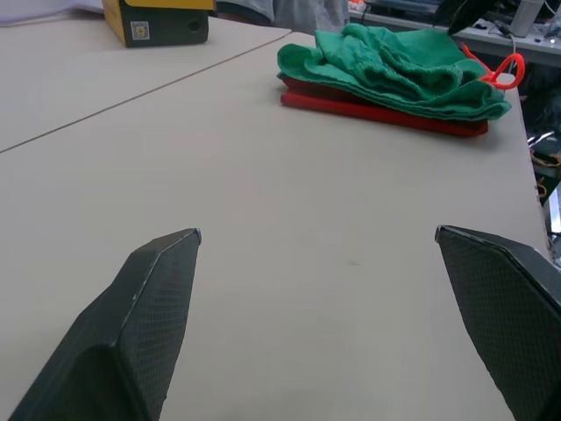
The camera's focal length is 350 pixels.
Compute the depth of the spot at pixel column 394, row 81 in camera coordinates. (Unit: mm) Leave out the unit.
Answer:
364
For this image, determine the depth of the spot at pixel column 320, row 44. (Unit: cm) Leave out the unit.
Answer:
41.2
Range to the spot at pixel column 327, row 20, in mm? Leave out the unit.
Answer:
927
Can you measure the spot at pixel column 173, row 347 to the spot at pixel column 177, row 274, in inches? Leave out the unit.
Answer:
0.6
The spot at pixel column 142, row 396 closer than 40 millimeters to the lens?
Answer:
No.
